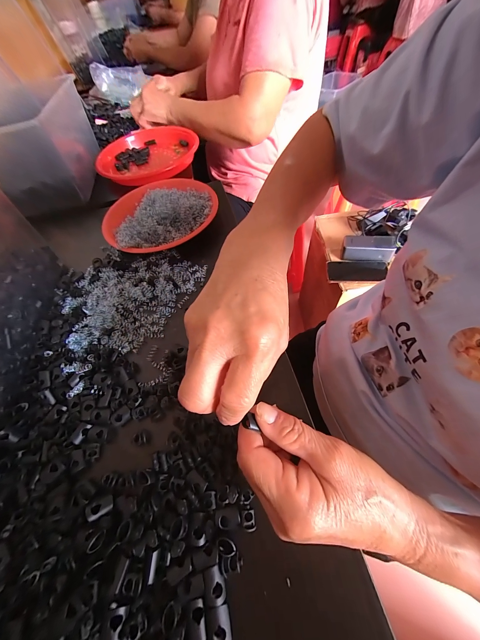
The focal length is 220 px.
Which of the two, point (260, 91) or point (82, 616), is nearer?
point (82, 616)

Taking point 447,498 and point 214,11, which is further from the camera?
point 214,11

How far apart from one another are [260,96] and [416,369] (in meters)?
0.636

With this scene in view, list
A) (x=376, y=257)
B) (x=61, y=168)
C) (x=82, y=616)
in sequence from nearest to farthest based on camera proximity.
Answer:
(x=82, y=616) < (x=61, y=168) < (x=376, y=257)

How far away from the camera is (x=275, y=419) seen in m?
0.159

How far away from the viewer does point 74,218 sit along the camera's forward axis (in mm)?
474

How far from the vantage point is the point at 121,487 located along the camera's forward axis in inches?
7.82

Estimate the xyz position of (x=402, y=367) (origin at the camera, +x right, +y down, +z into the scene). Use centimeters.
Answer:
(17.2, 5.1, 23.6)

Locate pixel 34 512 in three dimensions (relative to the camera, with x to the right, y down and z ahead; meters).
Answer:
(-0.180, 0.168, 0.194)

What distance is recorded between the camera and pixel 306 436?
5.91 inches

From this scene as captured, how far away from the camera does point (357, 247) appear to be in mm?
614

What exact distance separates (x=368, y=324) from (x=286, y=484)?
0.226 m

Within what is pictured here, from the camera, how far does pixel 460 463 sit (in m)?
0.192

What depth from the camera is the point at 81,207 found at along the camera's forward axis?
48.4cm

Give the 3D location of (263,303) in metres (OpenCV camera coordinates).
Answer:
(0.015, -0.010, 0.140)

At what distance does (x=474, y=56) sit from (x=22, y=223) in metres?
0.499

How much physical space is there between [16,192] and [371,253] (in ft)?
2.703

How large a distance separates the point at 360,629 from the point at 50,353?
39.1 centimetres

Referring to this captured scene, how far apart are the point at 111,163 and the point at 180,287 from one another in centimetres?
47.3

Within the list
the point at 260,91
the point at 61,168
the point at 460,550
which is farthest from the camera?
the point at 260,91

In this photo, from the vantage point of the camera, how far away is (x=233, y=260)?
17.3 cm

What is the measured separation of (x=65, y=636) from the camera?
0.489 ft

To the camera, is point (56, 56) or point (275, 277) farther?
point (56, 56)
